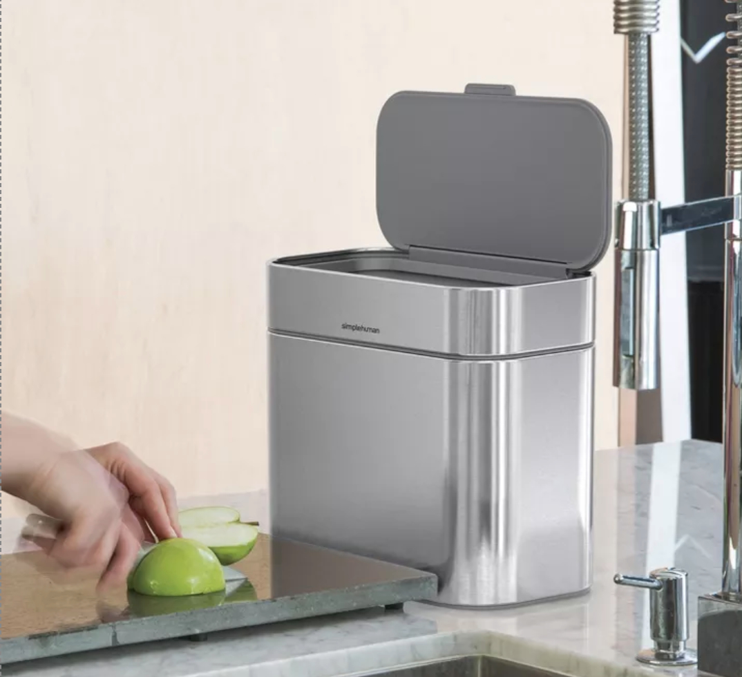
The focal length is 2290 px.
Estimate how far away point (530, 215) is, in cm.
157.0
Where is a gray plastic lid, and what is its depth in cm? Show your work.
Pixel: (497, 175)
Endpoints: (378, 157), (610, 195)
Apparent size = √((610 - 378)² + (195 - 157)²) = 235 px
True size ≈ 16.3 cm
Depth = focal length × true size / apparent size = 2290 × 16.3 / 235 = 158.8 cm
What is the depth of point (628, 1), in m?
1.288
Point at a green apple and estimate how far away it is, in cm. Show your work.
Pixel: (171, 604)
Endpoints: (129, 606), (224, 599)
Apparent size = √((224 - 129)² + (606 - 599)²) = 95 px
True size ≈ 5.8 cm
Depth = focal length × true size / apparent size = 2290 × 5.8 / 95 = 139.8 cm
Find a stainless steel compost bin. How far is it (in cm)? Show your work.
Pixel: (450, 352)
Endpoints: (439, 601), (499, 89)
Apparent size = √((499 - 439)² + (601 - 89)²) = 516 px
True size ≈ 34.2 cm
Depth = focal length × true size / apparent size = 2290 × 34.2 / 516 = 151.8 cm
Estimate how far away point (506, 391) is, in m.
1.463
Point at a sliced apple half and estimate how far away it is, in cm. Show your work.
Pixel: (226, 539)
Endpoints: (182, 533), (254, 544)
Apparent size = √((254 - 182)² + (544 - 533)²) = 73 px
True size ≈ 4.8 cm
Depth = focal length × true size / apparent size = 2290 × 4.8 / 73 = 150.6 cm
